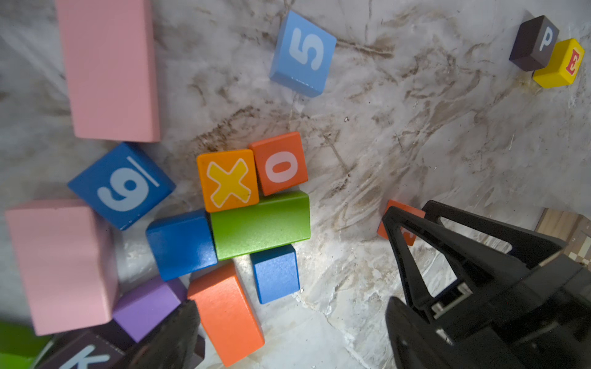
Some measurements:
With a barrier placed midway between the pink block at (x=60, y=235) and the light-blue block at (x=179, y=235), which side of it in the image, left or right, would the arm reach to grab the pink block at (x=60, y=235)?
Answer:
left
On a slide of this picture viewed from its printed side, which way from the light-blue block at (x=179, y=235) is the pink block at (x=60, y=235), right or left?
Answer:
left
